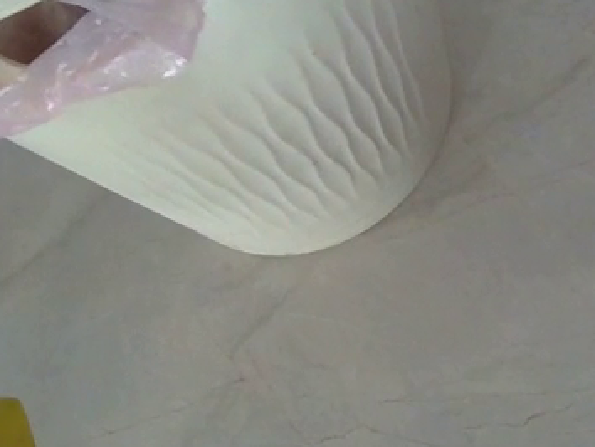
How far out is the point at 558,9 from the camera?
16.61 inches

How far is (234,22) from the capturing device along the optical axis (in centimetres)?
20.9

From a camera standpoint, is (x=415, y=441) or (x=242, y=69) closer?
(x=242, y=69)

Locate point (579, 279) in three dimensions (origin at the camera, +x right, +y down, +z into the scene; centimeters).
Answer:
(15.8, 3.2, 36.2)

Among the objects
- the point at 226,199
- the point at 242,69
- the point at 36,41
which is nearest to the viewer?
the point at 36,41

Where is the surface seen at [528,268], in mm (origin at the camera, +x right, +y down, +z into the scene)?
(133, 26, 375)

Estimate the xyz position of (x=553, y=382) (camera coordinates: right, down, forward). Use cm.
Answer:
(13.8, 8.5, 35.0)

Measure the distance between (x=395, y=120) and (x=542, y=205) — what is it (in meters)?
0.115

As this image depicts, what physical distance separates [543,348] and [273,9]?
0.805 ft

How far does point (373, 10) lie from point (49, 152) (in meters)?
0.142

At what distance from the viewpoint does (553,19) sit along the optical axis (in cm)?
42.1

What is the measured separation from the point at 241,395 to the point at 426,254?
143mm

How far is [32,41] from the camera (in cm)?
19.5

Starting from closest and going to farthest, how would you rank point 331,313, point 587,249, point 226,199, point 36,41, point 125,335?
point 36,41 < point 226,199 < point 587,249 < point 331,313 < point 125,335

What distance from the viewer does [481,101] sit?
421 millimetres

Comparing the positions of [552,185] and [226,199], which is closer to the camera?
[226,199]

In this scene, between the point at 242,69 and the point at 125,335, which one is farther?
the point at 125,335

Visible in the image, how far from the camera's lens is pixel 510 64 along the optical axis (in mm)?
421

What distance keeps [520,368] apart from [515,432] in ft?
0.109

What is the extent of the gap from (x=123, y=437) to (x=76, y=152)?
0.237 meters

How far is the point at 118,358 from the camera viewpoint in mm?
458

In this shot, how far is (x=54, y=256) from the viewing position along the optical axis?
0.511 m

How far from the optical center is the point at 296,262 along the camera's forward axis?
0.432 m
